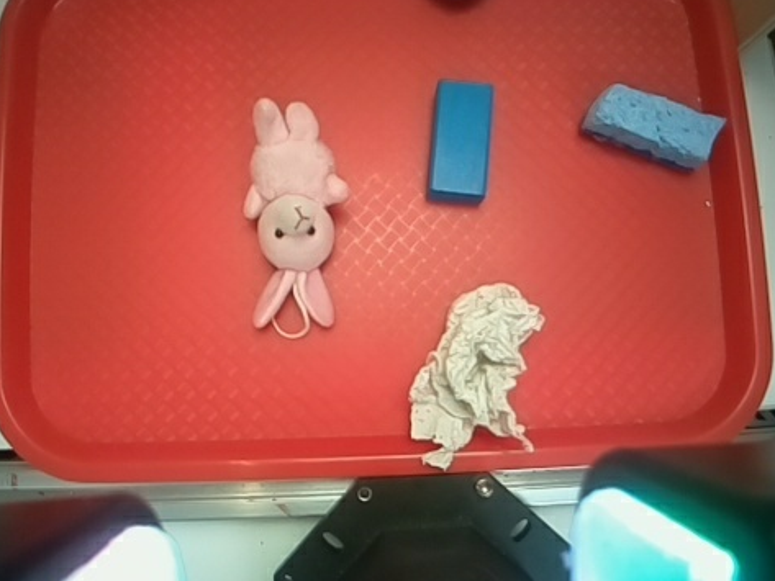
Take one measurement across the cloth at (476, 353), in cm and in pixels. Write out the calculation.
Physical span: about 7.7 cm
Endpoints: (469, 441), (482, 285)
Apparent span = sqrt((482 - 469)^2 + (441 - 285)^2) = 157 px
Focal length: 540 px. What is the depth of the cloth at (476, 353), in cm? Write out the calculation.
Distance = focal length * physical span / apparent span = 540 * 7.7 / 157 = 26.5 cm
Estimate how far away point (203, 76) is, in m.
0.29
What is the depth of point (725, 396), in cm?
27.8
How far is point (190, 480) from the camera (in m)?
0.27
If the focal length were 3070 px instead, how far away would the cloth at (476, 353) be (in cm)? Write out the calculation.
Distance = focal length * physical span / apparent span = 3070 * 7.7 / 157 = 150.6 cm
